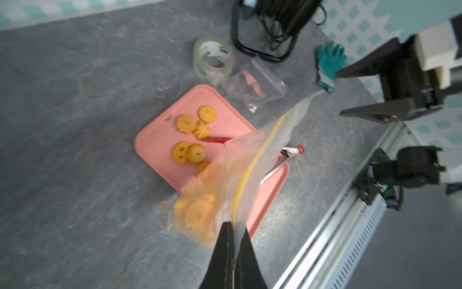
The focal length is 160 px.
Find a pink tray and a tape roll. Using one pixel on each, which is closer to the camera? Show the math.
Pink tray: pixel (156, 140), depth: about 34.0 cm
Tape roll: pixel (212, 51), depth: about 43.3 cm
Compare the depths: 34.0 < 43.3
Closer: pink tray
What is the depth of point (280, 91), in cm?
48.7
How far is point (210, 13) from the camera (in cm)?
49.5
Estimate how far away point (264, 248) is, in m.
0.344
